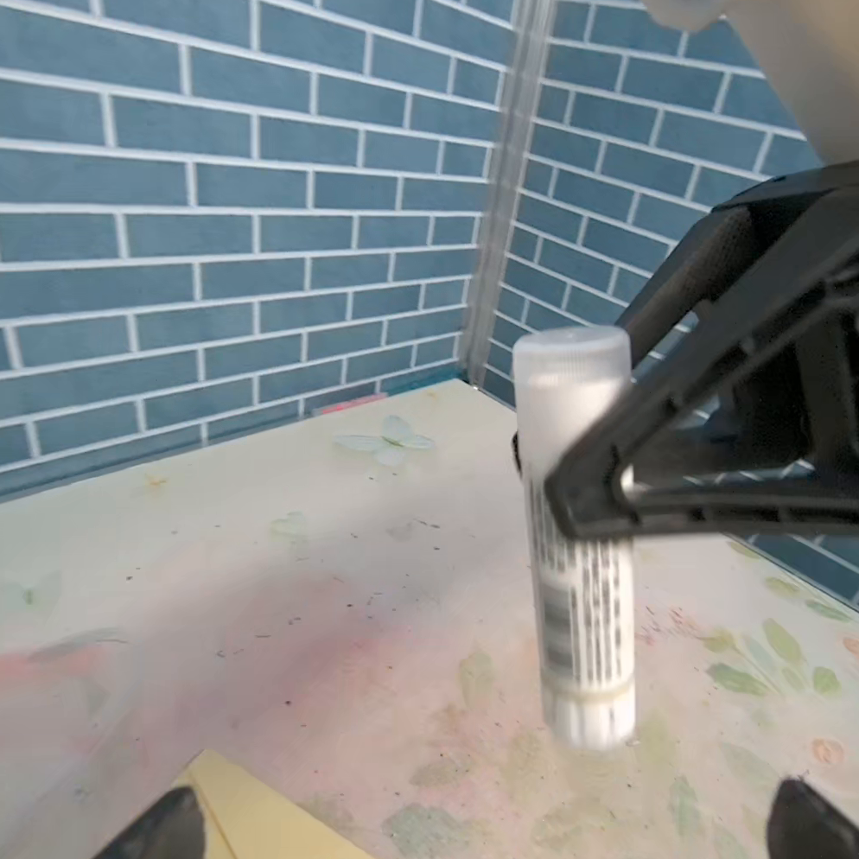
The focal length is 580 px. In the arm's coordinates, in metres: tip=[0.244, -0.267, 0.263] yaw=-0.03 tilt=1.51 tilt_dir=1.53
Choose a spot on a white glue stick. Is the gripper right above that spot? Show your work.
White glue stick: at (575, 361)
Spot straight below the gripper: below the picture
Offset right in the picture ≈ 0.011 m
Offset up in the picture ≈ 0.062 m
Picture right, in the arm's axes = (cos(yaw), sin(yaw)) = (cos(-0.03), sin(-0.03)) = (1.000, -0.030)
Picture up, in the arm's axes = (-sin(yaw), cos(yaw)) = (0.030, 1.000)
Move = offset right × picture right + offset up × picture up = 0.011 × (1.000, -0.030) + 0.062 × (0.030, 1.000) = (0.013, 0.062) m
New position = tip + move = (0.244, -0.267) + (0.013, 0.062) = (0.257, -0.205) m
Length of the move = √(0.013² + 0.062²) = 0.063 m
Lined up (within 0.02 m)? 0.063 ≥ 0.02, so no
